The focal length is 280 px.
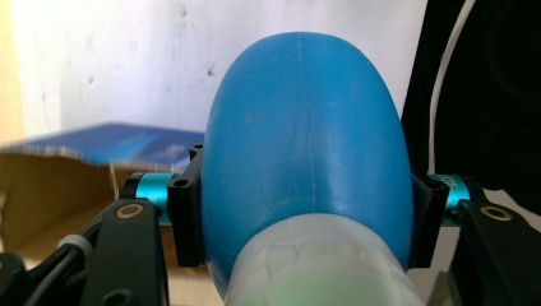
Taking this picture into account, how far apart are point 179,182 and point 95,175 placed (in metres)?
0.34

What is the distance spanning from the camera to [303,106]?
77 millimetres

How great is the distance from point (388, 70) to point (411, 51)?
0.117ft

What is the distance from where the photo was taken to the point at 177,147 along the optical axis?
28.4 centimetres

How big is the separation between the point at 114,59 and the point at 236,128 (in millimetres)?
345

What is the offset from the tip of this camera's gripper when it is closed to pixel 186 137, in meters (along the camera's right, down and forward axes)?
(-0.110, -0.027, 0.220)

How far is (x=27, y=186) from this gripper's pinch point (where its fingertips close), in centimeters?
28.6

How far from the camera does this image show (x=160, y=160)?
9.11 inches

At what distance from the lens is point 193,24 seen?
1.107 ft

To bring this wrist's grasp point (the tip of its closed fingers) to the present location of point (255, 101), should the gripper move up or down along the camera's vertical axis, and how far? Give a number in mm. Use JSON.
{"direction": "up", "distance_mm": 22}

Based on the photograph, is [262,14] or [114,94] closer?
[262,14]

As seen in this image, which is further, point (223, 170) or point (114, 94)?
point (114, 94)

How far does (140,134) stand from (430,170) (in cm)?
47.8

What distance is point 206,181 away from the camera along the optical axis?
0.265 ft

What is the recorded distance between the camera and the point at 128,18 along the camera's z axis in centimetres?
33.5

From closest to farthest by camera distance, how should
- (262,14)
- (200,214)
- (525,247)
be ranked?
(525,247), (200,214), (262,14)

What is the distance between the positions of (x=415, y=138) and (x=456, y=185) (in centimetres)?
43.2

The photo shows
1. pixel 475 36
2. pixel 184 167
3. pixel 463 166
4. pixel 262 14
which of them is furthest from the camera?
pixel 463 166

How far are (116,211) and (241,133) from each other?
3.9cm

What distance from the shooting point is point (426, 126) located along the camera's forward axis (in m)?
0.47

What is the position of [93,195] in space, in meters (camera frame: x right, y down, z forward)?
(-0.232, 0.056, 0.361)

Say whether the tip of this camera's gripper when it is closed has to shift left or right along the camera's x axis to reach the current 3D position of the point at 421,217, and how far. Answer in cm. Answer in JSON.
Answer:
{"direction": "right", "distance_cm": 3.5}

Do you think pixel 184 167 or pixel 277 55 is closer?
pixel 277 55

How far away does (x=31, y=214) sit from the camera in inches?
10.63

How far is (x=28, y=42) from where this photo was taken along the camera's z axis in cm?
34.1

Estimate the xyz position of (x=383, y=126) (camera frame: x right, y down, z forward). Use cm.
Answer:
(3.3, -0.8, 8.0)

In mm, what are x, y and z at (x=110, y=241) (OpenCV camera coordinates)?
(-35, 20, 61)
